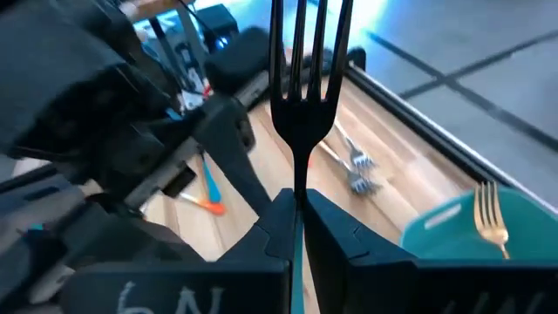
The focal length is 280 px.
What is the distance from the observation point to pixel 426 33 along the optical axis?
7.469 ft

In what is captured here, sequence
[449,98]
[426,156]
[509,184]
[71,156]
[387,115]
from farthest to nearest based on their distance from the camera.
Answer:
[449,98] → [387,115] → [426,156] → [509,184] → [71,156]

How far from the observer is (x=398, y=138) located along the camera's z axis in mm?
471

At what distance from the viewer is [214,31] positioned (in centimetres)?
182.4

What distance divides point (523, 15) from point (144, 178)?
3046 millimetres

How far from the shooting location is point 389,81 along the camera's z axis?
1.942 m

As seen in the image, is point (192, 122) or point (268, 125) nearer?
point (192, 122)

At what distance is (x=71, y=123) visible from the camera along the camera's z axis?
11.6 cm

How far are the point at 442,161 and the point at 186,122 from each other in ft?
1.328

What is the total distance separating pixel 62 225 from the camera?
0.438ft

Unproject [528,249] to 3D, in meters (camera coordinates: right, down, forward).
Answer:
(0.263, 0.098, 0.294)

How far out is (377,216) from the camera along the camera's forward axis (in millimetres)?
385

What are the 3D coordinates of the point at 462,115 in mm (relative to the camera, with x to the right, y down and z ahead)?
(1062, -226, 1615)

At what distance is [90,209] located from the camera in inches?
5.30

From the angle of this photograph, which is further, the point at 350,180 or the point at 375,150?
the point at 375,150

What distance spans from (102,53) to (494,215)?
14.38 inches

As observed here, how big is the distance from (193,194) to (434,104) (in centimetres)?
170.0

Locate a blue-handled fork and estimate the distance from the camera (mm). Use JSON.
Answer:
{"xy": [302, 124], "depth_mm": 95}
